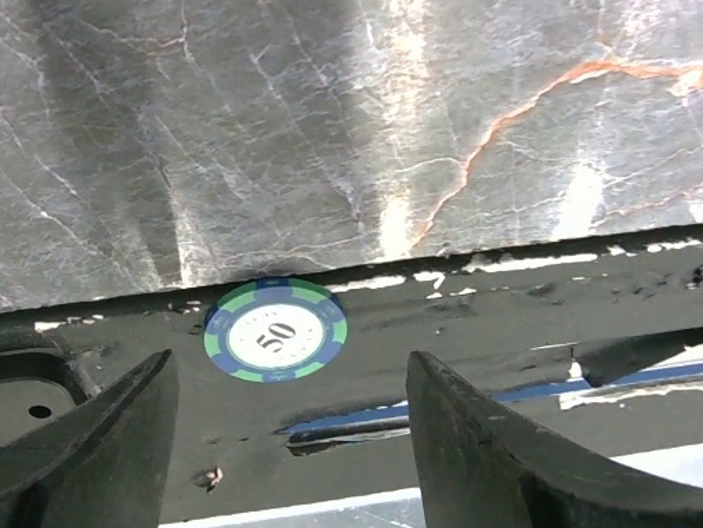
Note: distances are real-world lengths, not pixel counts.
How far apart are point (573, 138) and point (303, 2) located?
2.81 inches

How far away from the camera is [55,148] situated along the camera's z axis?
119 millimetres

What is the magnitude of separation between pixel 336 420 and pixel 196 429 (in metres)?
0.046

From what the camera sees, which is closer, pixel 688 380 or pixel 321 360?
pixel 321 360

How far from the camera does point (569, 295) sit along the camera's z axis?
0.597 ft

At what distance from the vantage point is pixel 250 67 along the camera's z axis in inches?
4.60

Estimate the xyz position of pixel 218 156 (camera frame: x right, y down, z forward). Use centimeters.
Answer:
(-2.9, -2.3, 12.8)

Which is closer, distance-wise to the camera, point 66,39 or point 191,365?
point 66,39

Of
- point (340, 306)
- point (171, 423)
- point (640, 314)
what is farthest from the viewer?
point (640, 314)

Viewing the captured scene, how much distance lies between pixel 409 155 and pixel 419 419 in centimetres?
6.0

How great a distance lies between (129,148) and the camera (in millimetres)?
123

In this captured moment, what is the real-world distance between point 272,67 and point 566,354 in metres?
0.139

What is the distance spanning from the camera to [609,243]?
172mm

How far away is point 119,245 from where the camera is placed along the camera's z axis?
13.9 centimetres

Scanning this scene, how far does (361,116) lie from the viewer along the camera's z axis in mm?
129

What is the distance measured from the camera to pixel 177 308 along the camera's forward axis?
6.09 inches

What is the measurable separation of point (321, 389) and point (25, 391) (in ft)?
0.284

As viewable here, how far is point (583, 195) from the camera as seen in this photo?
0.157 metres

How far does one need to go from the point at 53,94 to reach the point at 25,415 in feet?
0.315

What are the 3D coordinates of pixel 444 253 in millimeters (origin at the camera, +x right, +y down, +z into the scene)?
(24, -3, 161)

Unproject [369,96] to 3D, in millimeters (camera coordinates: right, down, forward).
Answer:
(3, -35, 126)

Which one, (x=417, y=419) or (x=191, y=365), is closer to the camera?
(x=417, y=419)

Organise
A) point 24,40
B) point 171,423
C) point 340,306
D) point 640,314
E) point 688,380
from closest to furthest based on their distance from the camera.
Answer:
point 24,40 < point 171,423 < point 340,306 < point 640,314 < point 688,380
